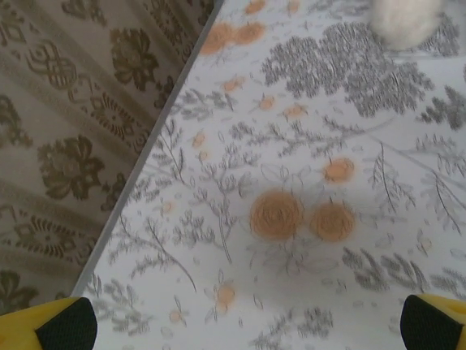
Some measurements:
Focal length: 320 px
Q1. the 3d offset from hand to the white plush dog seen at (405, 20) in hand frame
A1. 116 millimeters right, 87 millimeters up, 189 millimeters forward

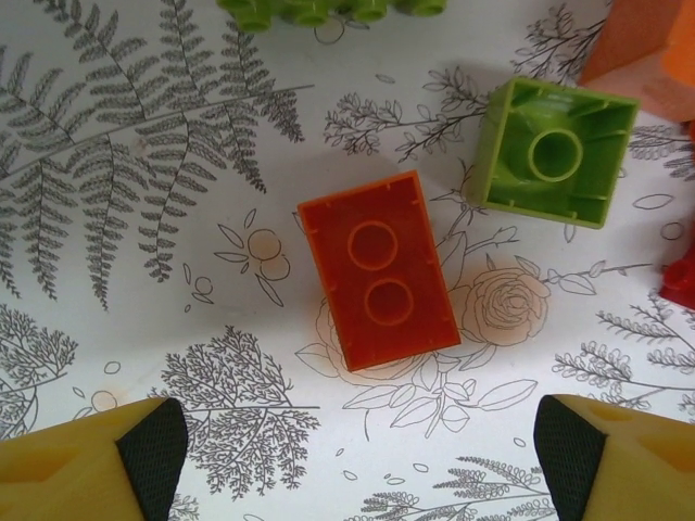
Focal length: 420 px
Q2. the 3d offset from hand to the orange brick seen at (377, 271) in hand frame
A2. 5 millimeters right, 20 millimeters up, 31 millimeters forward

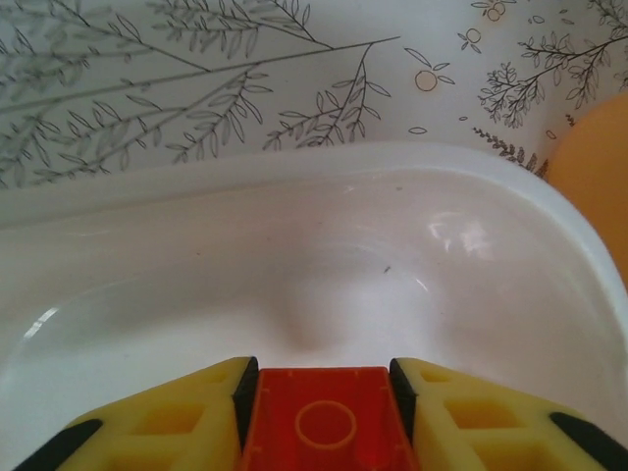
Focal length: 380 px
Q3. the 3d offset from hand to the white tub seen at (412, 186) in hand frame
A3. 30 millimeters right, 31 millimeters up, 53 millimeters forward

